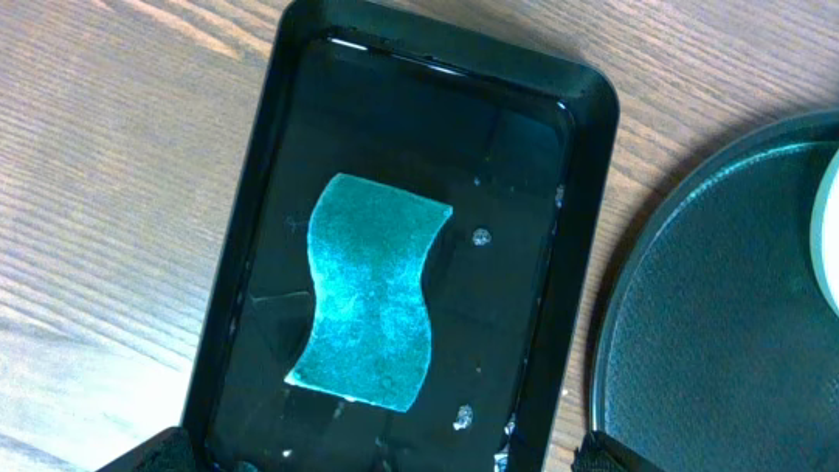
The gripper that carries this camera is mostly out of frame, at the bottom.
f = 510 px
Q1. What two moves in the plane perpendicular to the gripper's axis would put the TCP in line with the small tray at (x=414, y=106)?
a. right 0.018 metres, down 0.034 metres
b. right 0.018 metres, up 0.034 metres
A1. b.

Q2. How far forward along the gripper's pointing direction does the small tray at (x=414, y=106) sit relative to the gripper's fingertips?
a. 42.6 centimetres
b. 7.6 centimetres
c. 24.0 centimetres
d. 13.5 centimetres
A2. c.

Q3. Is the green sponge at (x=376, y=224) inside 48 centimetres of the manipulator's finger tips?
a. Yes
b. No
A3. a.

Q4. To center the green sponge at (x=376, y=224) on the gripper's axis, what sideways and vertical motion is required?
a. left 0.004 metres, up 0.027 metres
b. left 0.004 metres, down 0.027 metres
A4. b.

